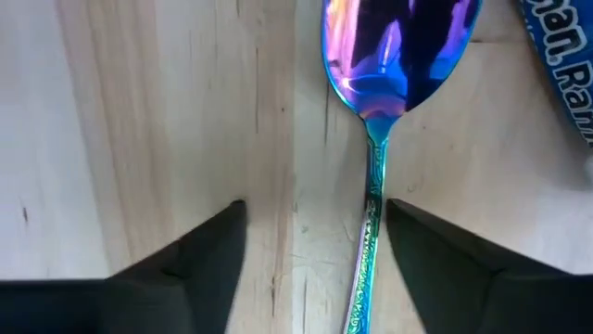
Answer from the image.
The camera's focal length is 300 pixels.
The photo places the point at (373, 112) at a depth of 9 centimeters.
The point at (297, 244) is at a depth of 11 centimeters.
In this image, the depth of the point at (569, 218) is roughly 11 centimeters.
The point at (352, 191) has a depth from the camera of 10 centimeters.
